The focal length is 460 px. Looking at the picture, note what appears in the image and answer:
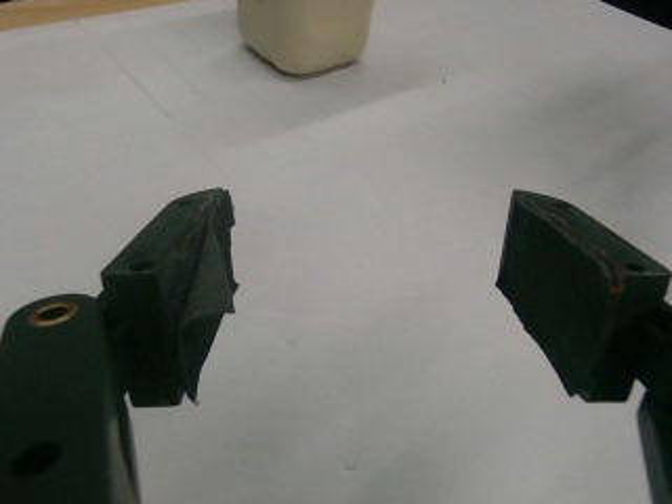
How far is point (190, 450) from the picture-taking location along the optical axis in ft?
0.530

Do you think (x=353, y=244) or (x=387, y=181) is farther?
(x=387, y=181)

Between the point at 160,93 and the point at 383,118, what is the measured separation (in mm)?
149

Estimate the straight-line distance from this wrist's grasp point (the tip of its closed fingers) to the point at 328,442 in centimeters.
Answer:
9.7

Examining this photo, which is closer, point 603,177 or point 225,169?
point 225,169

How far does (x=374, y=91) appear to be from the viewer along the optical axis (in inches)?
13.20

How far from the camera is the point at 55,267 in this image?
205 millimetres

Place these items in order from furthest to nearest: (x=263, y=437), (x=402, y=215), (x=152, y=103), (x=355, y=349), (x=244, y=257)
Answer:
(x=152, y=103) > (x=402, y=215) > (x=244, y=257) > (x=355, y=349) > (x=263, y=437)

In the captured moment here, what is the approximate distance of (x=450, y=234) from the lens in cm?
24.7

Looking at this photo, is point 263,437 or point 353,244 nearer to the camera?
point 263,437

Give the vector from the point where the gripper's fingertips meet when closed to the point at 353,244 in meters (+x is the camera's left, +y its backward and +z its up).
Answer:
(-0.002, -0.126, -0.001)

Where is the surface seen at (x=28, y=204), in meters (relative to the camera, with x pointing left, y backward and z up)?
(0.153, -0.228, 0.023)

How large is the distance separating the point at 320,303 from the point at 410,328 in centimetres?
4.2

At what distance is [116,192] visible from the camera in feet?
0.786

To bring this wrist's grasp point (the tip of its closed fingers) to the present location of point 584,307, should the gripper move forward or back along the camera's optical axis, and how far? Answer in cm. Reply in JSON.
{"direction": "back", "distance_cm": 2.8}

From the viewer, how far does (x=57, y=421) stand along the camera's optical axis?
0.173ft

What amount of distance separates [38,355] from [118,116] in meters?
0.257

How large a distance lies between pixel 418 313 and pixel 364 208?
0.233 ft

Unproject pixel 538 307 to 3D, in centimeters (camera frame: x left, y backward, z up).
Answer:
(-4.2, -9.3, -1.1)

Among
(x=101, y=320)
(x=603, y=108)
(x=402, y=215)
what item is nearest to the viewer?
(x=101, y=320)

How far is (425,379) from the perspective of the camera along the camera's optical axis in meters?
0.189

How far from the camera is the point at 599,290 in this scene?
0.075m

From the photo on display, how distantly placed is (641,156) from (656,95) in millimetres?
109

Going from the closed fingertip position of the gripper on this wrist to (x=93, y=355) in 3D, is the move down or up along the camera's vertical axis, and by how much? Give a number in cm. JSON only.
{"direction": "down", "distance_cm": 1.9}

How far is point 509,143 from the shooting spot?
0.310m

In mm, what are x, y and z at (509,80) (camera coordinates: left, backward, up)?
(-142, -369, 140)

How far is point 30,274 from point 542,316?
20.8 centimetres
